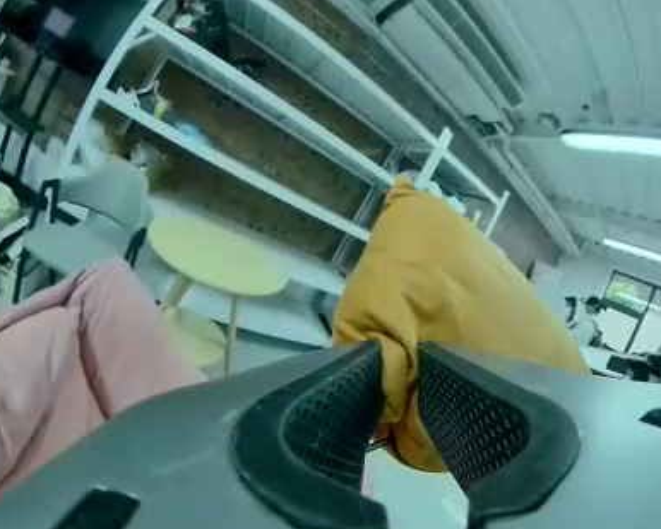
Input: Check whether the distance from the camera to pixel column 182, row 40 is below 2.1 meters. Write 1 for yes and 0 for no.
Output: 1
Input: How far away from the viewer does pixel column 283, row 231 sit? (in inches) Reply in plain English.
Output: In camera coordinates, pixel column 283, row 231 has a depth of 88.5 inches.
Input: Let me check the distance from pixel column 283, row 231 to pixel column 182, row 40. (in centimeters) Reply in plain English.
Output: A string stretched from pixel column 283, row 231 to pixel column 182, row 40 would measure 154.5 centimeters.
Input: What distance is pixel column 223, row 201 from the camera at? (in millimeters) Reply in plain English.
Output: The estimated depth of pixel column 223, row 201 from the camera is 1998 millimeters.
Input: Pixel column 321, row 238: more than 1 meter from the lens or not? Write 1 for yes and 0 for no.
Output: 1
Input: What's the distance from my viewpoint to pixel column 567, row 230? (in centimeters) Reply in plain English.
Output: The estimated depth of pixel column 567, row 230 from the camera is 358.2 centimeters.
